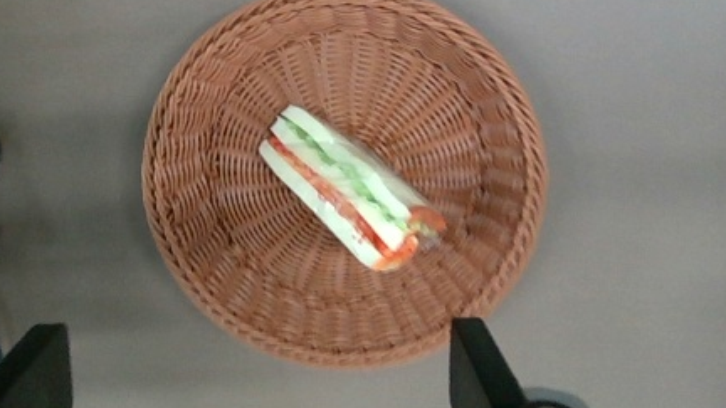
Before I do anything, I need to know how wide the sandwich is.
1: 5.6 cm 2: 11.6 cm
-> 1
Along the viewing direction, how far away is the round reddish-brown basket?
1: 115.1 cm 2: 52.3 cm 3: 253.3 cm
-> 2
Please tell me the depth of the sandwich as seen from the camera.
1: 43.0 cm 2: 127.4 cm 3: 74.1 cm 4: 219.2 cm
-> 1
